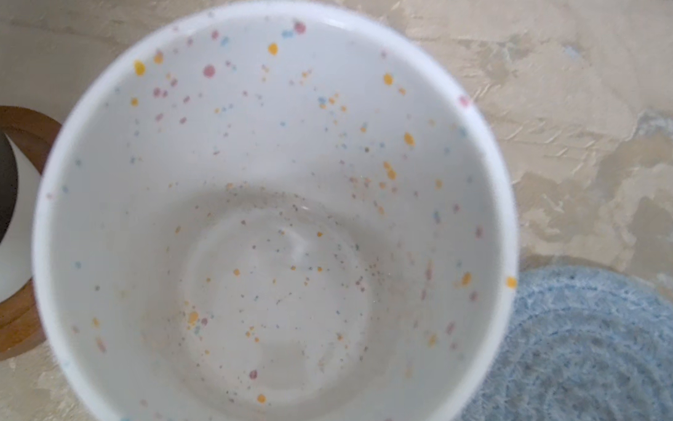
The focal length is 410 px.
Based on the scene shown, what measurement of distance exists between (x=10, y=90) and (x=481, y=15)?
235 mm

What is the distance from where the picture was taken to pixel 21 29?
20.2 centimetres

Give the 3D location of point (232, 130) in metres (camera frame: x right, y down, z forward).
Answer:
(-0.028, -0.019, 0.108)

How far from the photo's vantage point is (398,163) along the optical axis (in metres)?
0.10

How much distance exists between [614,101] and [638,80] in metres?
0.02

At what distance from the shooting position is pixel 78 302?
72mm

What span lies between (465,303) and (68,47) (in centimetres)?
22.1

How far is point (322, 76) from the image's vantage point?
0.329 ft

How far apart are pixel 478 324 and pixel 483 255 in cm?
1.3

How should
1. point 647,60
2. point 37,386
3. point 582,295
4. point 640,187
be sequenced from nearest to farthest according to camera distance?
1. point 37,386
2. point 582,295
3. point 640,187
4. point 647,60

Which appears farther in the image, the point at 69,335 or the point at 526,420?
the point at 526,420

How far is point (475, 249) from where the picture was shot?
8.6 centimetres

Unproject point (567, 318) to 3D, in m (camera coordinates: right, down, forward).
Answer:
(0.087, 0.040, 0.177)

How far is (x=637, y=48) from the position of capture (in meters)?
0.23

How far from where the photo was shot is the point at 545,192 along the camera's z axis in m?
0.20

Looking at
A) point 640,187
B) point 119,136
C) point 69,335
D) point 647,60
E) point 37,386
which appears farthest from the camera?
point 647,60

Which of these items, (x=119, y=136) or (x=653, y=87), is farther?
(x=653, y=87)

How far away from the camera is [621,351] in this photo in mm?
175

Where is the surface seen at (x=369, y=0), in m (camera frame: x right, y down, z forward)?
(0.014, -0.097, 0.227)

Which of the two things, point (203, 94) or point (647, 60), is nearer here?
point (203, 94)

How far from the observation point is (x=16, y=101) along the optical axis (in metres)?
0.19

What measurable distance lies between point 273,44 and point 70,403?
15.0 centimetres

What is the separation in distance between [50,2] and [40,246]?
204 mm
